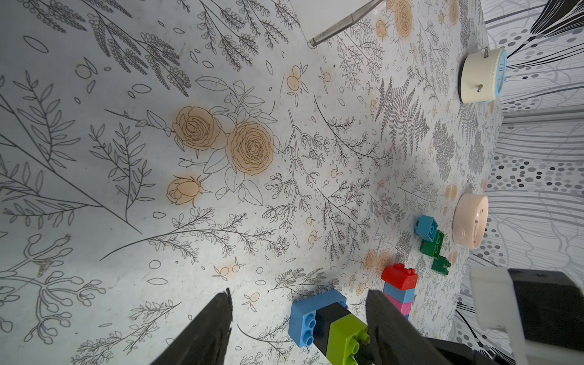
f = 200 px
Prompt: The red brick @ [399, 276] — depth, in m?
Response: 0.297 m, roughly.

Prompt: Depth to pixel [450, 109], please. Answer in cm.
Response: Looks like 39.2 cm.

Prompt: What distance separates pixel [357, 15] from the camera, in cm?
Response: 14.7 cm from the camera.

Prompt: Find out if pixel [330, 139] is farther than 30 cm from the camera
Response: No.

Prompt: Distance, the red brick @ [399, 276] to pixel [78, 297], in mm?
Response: That's roughly 334 mm.

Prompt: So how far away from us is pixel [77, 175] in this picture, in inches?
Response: 4.2 in.

